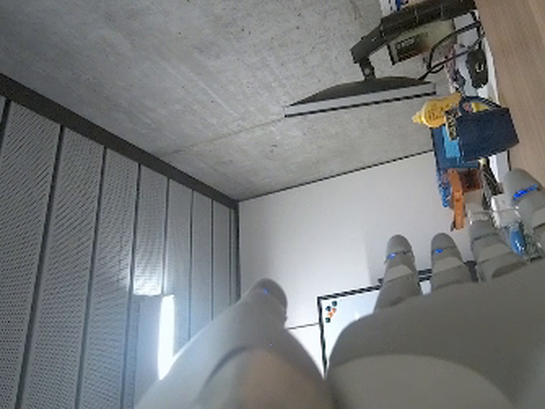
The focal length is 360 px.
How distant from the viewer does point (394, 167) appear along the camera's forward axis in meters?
2.327

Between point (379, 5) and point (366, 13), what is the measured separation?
54 millimetres

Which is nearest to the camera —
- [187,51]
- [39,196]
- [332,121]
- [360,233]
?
[187,51]

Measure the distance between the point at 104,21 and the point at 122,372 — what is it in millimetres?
1269

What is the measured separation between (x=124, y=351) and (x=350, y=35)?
1549 millimetres

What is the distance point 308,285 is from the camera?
7.781 feet

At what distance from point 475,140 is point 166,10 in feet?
3.577

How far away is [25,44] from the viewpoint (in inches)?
56.03

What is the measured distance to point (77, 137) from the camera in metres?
1.777

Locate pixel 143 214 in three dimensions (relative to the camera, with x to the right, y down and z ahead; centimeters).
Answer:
(-60.9, 4.1, 200.5)

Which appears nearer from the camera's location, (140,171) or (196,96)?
(196,96)

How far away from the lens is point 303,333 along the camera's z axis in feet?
7.509

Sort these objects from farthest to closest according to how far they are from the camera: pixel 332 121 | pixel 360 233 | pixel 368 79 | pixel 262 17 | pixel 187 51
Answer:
1. pixel 360 233
2. pixel 332 121
3. pixel 187 51
4. pixel 262 17
5. pixel 368 79

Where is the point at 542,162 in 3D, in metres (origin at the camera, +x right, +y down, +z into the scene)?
(0.294, -0.042, 0.339)

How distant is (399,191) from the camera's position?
2.267 m

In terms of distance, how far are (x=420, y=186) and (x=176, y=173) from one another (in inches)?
59.07

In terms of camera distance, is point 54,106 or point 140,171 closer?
point 54,106

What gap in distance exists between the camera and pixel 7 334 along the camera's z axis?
4.621 feet

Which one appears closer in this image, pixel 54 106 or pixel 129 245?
pixel 54 106

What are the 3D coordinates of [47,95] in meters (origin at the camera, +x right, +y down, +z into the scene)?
(-0.860, -0.405, 1.670)

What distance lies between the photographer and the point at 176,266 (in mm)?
2121

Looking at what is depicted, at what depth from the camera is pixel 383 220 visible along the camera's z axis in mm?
2267

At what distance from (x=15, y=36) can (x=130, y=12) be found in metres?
0.393
